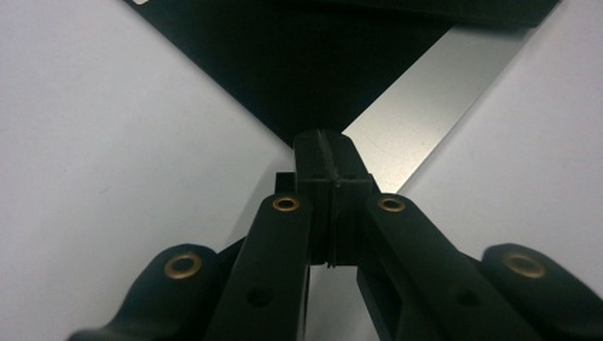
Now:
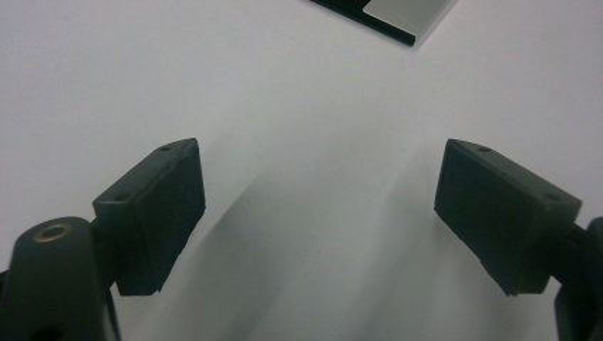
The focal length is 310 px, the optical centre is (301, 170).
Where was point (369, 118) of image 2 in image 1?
hidden
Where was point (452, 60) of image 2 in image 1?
[480, 207]
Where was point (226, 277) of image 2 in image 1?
out of view
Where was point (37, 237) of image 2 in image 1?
on the gripper
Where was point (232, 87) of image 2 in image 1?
hidden
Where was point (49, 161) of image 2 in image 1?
out of view
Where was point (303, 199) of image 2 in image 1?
out of view
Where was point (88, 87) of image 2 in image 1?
out of view
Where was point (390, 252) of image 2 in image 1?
out of view
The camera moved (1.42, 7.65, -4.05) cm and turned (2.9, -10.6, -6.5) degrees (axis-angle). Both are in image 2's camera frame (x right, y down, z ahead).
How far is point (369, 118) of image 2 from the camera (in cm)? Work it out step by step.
Match in image 1: hidden, so can't triangulate
Depth by eye ≈ 12.5 cm
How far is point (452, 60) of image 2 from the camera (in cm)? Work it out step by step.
Match in image 1: (480, 207)
Lens distortion: small
With the camera's turn undone = (480, 207) rotated by (-2.9, 10.6, 6.5) degrees = (561, 256)
Disparity in y = 256 − 60 = 196 px
Pixels from centre = 256 − 170 = 86 px
Depth = (focal length × move down − pixels from centre × move ahead) / disparity = (310 × 7.65 − 86 × (-4.05)) / 196 = (2371.5 − (-348.3)) / 196 = 2719.8 / 196 = 13.9 cm
